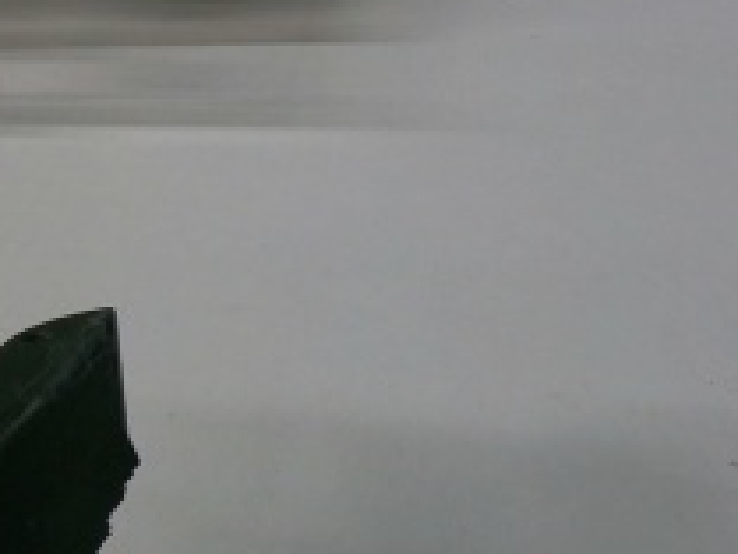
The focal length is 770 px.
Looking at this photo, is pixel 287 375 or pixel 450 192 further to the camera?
pixel 450 192

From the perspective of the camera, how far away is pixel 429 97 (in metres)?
0.21

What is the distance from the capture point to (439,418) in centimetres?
14.8

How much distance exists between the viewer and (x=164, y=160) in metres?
0.21

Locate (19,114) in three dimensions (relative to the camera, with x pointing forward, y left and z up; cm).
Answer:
(23.1, 10.5, 4.9)

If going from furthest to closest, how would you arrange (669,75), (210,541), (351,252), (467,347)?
1. (669,75)
2. (351,252)
3. (467,347)
4. (210,541)

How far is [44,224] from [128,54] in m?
0.07

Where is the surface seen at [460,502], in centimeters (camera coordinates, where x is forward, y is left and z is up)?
(13.7, -1.7, -4.1)

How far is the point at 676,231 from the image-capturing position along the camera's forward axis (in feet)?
0.57

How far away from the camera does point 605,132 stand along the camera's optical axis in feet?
0.65

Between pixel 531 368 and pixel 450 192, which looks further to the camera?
pixel 450 192

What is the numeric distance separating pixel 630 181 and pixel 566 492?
83 millimetres

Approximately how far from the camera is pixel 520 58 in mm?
221

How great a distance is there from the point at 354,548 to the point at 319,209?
0.09m

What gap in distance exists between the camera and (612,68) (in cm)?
21.3

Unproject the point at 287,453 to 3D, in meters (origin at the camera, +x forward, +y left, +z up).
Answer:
(0.147, 0.016, -0.034)

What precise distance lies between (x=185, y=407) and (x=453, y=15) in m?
0.15

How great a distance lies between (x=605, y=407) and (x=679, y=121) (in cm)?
8.9

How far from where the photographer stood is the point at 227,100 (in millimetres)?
224

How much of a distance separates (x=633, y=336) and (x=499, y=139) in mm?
68

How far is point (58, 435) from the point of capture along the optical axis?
2.91 inches

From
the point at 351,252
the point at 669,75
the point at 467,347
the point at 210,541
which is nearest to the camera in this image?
the point at 210,541

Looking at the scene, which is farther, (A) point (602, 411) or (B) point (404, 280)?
(B) point (404, 280)
